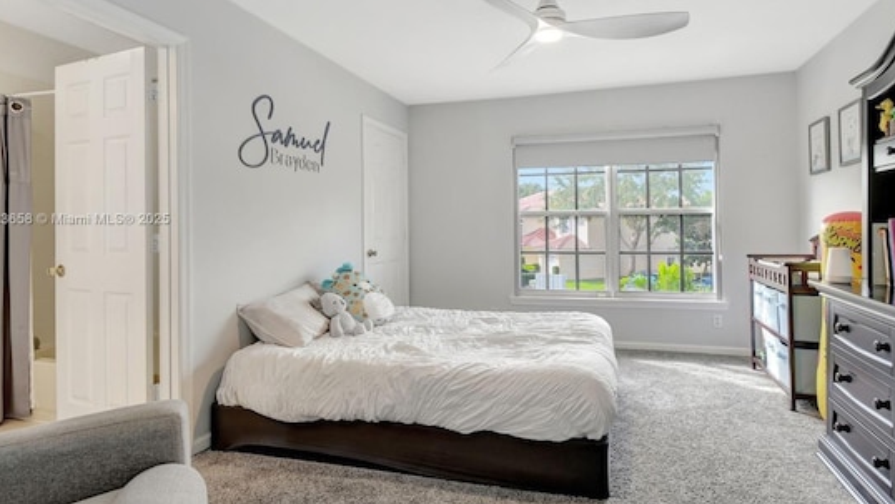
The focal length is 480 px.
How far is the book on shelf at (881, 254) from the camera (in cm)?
225.6
